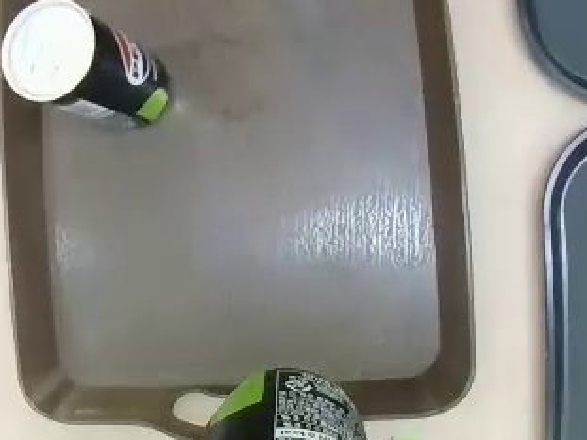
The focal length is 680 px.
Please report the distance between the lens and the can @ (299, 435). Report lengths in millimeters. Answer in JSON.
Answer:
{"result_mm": 151}
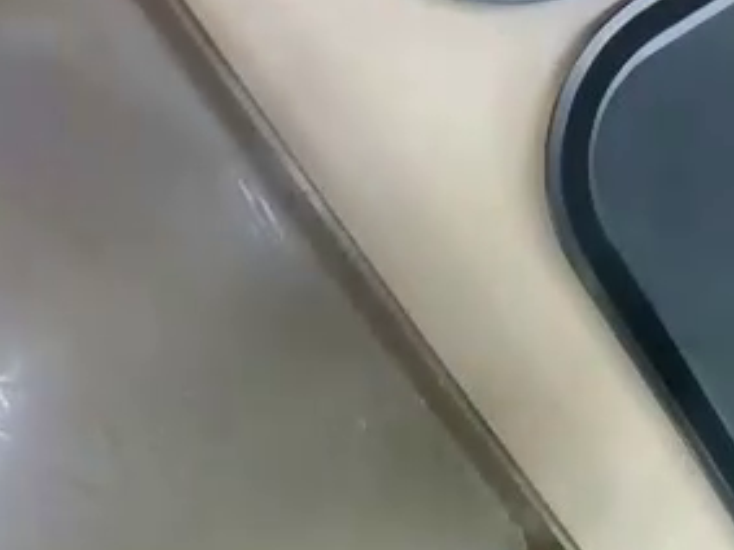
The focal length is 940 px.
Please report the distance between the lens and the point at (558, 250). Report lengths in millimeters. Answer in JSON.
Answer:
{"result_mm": 286}
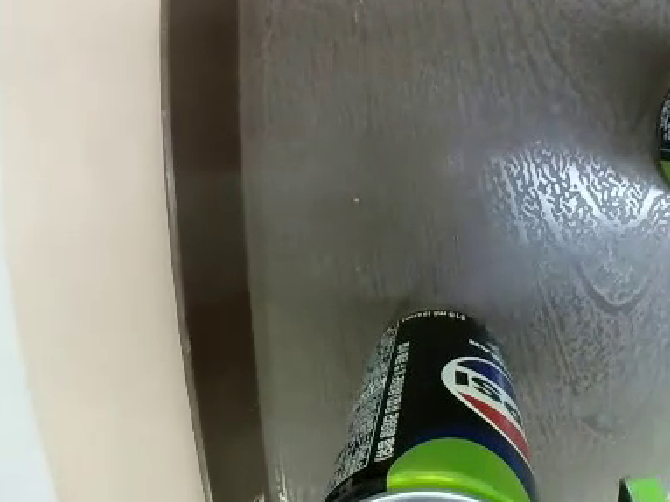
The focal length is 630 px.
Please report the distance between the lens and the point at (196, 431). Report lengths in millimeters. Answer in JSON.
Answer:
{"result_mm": 221}
